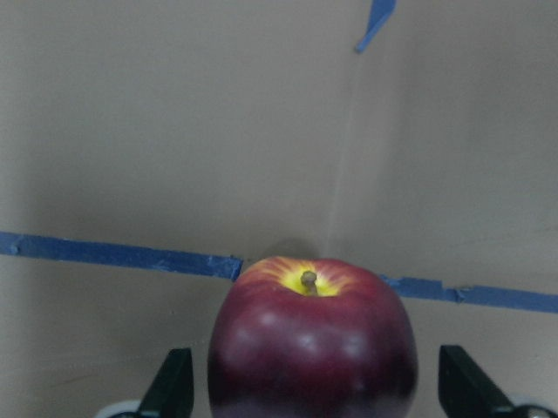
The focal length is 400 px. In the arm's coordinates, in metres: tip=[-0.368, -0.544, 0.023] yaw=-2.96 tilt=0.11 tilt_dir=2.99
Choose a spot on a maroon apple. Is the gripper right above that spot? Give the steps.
Maroon apple: pixel (312, 339)
Where the gripper would land: (302, 323)
Offset right in the picture ≈ -0.006 m, ignoring height (the point only appears right of the landing spot because of the viewpoint)
Offset up in the picture ≈ 0.024 m, ignoring height (the point only appears below the landing spot because of the viewpoint)
Picture right, in the arm's axes = (cos(yaw), sin(yaw)) = (cos(-2.96), sin(-2.96)) = (-0.984, -0.181)
Picture up, in the arm's axes = (-sin(yaw), cos(yaw)) = (0.181, -0.984)
Move = offset right × picture right + offset up × picture up = -0.006 × (-0.984, -0.181) + 0.024 × (0.181, -0.984) = (0.010, -0.023) m
Target = tip + move = (-0.368, -0.544) + (0.010, -0.023) = (-0.358, -0.567) m
Length of the move = √(0.010² + (-0.023)²) = 0.025 m
Lined up (within 0.02 m)? 0.025 ≥ 0.02, so no
